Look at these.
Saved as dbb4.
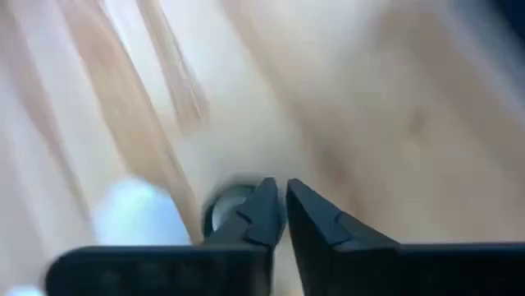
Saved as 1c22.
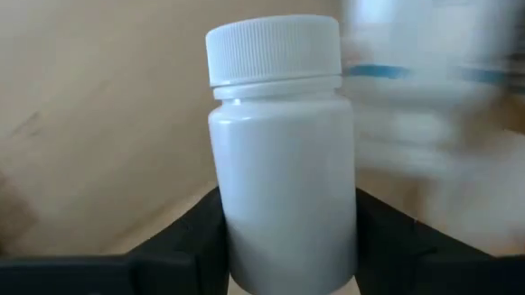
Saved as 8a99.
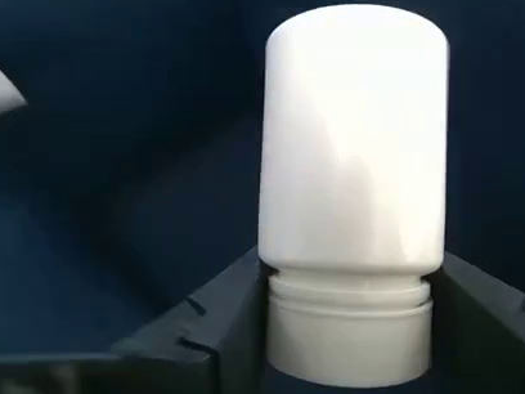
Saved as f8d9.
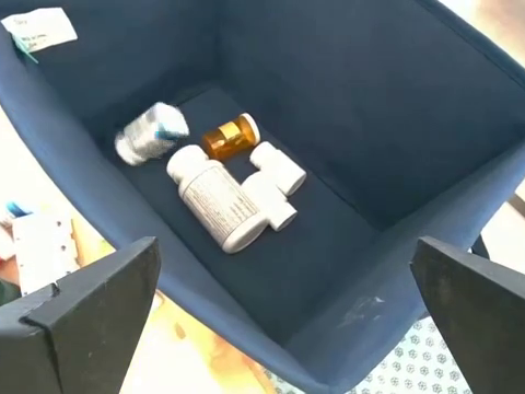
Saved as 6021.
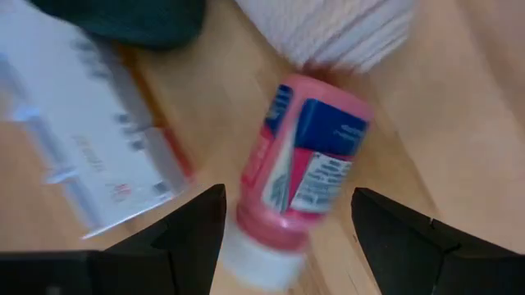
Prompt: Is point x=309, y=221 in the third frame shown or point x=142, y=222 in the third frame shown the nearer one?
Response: point x=309, y=221 in the third frame shown

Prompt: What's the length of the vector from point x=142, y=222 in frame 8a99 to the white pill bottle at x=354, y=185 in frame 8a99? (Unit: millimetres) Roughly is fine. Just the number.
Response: 367

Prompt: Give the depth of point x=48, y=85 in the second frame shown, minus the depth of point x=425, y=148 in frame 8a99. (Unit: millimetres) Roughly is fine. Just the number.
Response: 61

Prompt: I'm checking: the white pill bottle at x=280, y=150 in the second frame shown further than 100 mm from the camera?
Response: no

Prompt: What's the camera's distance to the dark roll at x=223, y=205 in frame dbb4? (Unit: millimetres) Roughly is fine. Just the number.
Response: 204

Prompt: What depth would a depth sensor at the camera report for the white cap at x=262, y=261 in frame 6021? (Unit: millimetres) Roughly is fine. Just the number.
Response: 103

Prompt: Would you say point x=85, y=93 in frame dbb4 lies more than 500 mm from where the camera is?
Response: no

